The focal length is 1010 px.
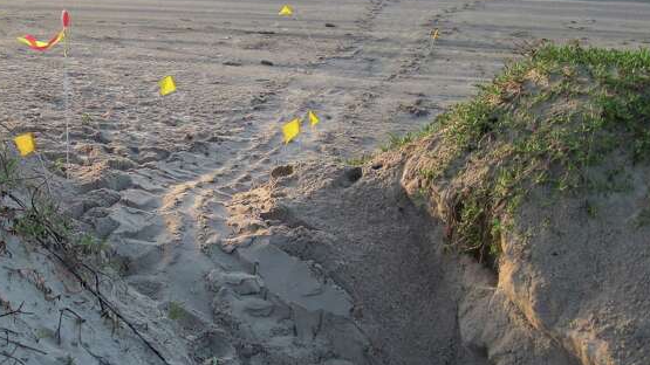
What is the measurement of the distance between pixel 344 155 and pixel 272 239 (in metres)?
1.56

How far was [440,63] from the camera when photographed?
27.9 ft

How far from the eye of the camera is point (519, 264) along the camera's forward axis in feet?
14.9

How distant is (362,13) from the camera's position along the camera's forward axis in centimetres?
958

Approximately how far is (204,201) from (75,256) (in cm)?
123

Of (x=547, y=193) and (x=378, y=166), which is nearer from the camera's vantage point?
(x=547, y=193)

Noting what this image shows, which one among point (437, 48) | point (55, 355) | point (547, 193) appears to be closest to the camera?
point (55, 355)

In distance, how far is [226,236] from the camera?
5230 millimetres

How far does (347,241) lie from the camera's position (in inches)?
203

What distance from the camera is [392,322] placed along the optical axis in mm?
4937

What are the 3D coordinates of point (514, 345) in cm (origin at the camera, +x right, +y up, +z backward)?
(84, -73, -460)

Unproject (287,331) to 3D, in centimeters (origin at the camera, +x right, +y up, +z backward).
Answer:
(-18, -71, -482)

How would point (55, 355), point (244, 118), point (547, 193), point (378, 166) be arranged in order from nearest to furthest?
point (55, 355) → point (547, 193) → point (378, 166) → point (244, 118)

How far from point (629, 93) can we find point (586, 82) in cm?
23

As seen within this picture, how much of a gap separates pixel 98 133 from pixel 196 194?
1.06 metres

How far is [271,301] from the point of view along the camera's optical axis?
490 cm

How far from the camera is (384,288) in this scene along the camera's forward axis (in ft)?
16.5

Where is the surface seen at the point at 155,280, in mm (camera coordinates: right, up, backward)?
(-830, -479, -4901)

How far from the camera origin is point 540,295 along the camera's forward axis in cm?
444

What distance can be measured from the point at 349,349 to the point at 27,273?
1.56 metres

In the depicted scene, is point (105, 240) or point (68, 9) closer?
point (105, 240)

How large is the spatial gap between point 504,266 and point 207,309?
140cm

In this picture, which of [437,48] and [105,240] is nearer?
[105,240]
